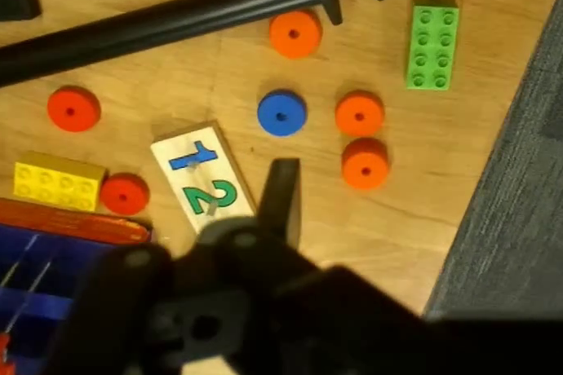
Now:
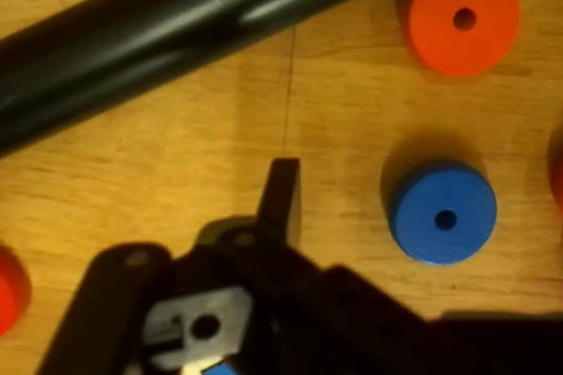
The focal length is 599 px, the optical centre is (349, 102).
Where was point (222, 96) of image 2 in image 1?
[189, 48]
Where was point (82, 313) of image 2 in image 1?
on the gripper
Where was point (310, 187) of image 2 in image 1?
[224, 92]
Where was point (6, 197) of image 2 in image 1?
[95, 72]
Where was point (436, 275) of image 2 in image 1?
[277, 141]
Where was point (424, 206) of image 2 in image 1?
[272, 109]
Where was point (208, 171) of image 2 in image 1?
[180, 77]
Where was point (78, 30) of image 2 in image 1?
[131, 23]
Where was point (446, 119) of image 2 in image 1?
[288, 73]
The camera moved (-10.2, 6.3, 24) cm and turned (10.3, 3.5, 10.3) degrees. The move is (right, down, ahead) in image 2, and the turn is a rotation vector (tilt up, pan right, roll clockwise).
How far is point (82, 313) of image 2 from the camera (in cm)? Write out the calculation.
In image 1: it moves with the camera, so can't triangulate
Depth by eye ≈ 9.3 cm
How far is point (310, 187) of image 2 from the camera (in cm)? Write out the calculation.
In image 1: (224, 92)
Lens distortion: small
Corrected for the turn = (224, 92) rotated by (-10.3, -3.5, -10.3) degrees = (193, 227)
Parallax in x = 193 - 310 = -117 px
Pixels from centre = 193 - 349 = -156 px
Depth = (focal length * move right - pixels from centre * move ahead) / parallax = (599 * (-10.2) - (-156) * 24) / (-117) = (-6109.8 - (-3744)) / (-117) = -2365.8 / (-117) = 20.2 cm
